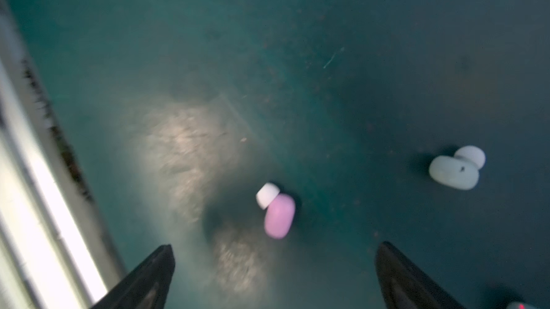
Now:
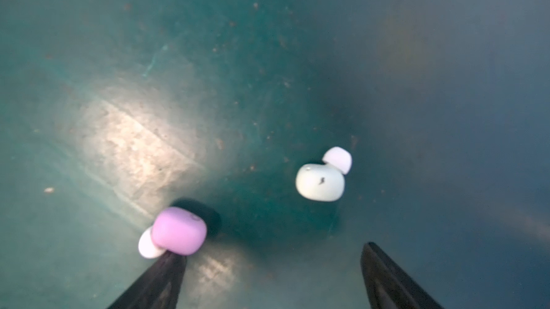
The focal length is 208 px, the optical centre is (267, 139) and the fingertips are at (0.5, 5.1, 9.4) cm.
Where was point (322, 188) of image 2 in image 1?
[460, 176]
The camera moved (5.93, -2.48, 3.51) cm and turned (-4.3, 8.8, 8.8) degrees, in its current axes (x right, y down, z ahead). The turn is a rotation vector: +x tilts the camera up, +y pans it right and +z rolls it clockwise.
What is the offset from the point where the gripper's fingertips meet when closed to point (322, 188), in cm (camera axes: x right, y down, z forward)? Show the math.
In image 1: (460, 176)
Lens distortion: small
With the camera's turn undone = (460, 176) rotated by (4.3, -8.8, -8.8) degrees = (409, 133)
Disparity in x = 409 - 322 = 87 px
Pixels from centre = 409 - 267 = 142 px
Depth = (focal length * move right - pixels from centre * move ahead) / disparity = (208 * 5.93 - 142 * 3.51) / 87 = (1233.44 - 498.42) / 87 = 735.02 / 87 = 8.4 cm
Right of the camera = (x - centre x) * depth / focal length = (322 - 267) * 8.4 / 208 = 2.2 cm
Down from the camera = (y - centre y) * depth / focal length = (188 - 139) * 8.4 / 208 = 2.0 cm
From the fingertips = (right, down, depth) - fingertips = (2.2, 2.0, 8.4) - (0.5, 5.1, 9.4) = (1.7, -3.1, -1.0) cm
Would the fingertips close on that exact spot? no
